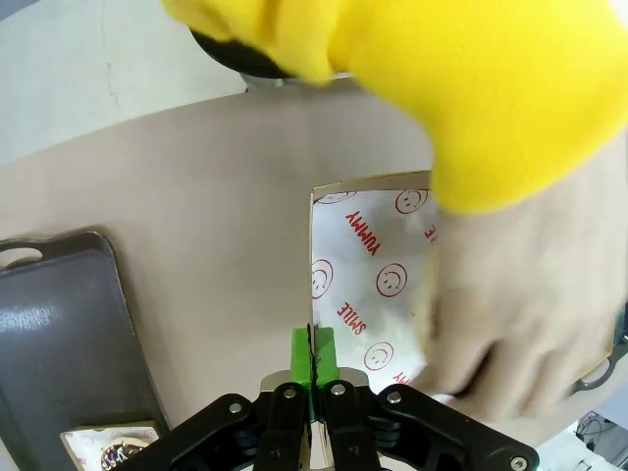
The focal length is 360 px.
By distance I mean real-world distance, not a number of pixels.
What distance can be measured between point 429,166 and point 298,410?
13.14 inches

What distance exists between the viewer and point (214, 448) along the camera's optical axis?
0.291ft

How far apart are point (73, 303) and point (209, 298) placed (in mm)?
157

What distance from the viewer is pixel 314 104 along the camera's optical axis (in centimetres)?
34.9

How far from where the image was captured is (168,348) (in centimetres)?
34.0

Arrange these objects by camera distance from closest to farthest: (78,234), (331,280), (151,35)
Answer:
(331,280)
(78,234)
(151,35)

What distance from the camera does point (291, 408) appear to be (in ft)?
0.320

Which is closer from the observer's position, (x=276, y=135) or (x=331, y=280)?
(x=331, y=280)

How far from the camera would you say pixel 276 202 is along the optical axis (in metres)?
0.349

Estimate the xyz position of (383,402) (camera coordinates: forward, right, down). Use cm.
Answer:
(9.8, 2.1, 4.9)

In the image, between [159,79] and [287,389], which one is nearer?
[287,389]

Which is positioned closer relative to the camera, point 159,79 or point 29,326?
point 29,326

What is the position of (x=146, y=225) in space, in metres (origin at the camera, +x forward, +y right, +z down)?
(0.329, -0.167, -0.015)

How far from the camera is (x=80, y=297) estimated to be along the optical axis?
320mm

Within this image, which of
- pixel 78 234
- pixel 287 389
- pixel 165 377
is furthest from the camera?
pixel 165 377

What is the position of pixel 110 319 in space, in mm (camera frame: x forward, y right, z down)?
(326, -214, 83)

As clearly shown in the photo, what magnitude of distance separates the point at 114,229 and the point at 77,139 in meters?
0.109

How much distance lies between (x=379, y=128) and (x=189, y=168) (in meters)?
0.200

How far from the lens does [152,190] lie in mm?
328

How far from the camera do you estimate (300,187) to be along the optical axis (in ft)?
1.155

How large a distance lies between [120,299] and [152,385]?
9.8 centimetres

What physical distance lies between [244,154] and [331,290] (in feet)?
0.734

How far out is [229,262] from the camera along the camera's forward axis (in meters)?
0.345
